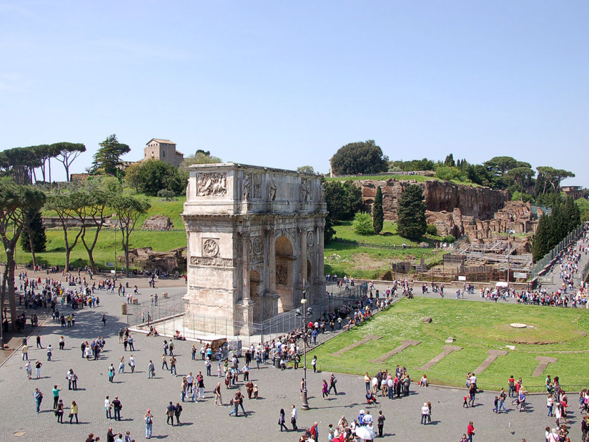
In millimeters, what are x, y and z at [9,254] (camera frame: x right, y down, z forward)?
(-17582, 2052, 31635)

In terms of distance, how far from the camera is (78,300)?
39.5 meters

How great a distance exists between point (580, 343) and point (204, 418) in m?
21.9

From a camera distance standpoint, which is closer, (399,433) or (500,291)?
(399,433)

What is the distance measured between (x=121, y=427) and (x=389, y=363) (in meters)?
13.3

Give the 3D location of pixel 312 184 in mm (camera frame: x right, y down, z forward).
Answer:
(1408, -2847, 39857)

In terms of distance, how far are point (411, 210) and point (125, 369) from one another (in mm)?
56049

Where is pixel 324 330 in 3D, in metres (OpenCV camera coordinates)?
(1.85, 6.79, 32.11)

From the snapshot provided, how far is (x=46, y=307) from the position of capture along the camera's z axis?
39529 mm

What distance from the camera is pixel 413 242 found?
75.3 metres

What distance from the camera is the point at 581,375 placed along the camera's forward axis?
23.8 meters

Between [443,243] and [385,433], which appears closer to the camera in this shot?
[385,433]

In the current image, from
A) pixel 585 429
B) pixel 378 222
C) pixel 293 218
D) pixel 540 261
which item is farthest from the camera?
pixel 378 222

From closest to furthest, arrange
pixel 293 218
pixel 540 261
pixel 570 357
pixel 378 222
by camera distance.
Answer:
pixel 570 357 < pixel 293 218 < pixel 540 261 < pixel 378 222

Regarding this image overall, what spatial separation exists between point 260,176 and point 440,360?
50.0 feet

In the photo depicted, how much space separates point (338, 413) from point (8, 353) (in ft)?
62.5

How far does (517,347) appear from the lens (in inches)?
1137

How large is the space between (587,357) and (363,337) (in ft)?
38.9

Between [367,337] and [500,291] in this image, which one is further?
[500,291]

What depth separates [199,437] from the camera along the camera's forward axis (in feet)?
58.5

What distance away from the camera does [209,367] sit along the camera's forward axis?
24779 mm

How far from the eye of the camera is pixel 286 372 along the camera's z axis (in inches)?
997

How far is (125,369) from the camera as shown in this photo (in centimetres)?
2540
